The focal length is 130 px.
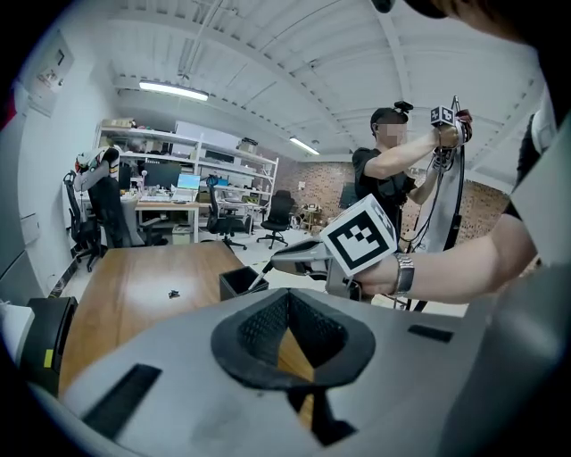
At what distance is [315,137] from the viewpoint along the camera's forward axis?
144.83 inches

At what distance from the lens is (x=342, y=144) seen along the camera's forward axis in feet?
11.874

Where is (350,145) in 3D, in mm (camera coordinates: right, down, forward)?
(1773, -2233, 3192)

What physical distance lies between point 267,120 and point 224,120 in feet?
3.676

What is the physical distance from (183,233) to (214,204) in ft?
2.640

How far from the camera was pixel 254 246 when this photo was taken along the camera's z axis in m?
2.509

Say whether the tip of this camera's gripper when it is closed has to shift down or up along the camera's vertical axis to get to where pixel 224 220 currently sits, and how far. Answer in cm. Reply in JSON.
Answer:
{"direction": "up", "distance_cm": 12.3}

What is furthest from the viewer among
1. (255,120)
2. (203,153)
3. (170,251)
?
(203,153)

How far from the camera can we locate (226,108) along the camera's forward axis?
2.266 m

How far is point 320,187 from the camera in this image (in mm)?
4704

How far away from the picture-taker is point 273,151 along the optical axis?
4617mm

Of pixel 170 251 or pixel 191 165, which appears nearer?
pixel 170 251

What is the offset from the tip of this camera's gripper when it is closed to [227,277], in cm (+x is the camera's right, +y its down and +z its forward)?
(-16.8, 8.9, 23.2)

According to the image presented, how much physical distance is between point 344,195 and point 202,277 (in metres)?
4.432

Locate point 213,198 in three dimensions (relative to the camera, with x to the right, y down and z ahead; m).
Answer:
(-1.013, -0.380, 1.735)

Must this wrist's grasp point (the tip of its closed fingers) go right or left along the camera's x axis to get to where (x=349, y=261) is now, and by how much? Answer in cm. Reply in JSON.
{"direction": "right", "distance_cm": 6.0}

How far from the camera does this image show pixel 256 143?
9.836 ft

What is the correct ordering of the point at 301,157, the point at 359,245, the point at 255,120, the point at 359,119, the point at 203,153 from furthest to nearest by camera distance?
1. the point at 301,157
2. the point at 203,153
3. the point at 255,120
4. the point at 359,119
5. the point at 359,245

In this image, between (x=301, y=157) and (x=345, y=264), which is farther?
(x=301, y=157)

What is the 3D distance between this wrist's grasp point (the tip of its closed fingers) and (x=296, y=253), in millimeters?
92

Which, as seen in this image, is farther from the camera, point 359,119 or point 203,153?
point 203,153

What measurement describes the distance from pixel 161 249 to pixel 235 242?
203.4 centimetres

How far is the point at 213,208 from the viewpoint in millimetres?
1787

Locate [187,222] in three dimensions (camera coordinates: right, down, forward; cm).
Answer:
(-194.7, -5.8, 232.6)

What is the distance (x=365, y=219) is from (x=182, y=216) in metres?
3.229

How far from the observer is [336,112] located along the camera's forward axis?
2219 millimetres

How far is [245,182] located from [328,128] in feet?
10.707
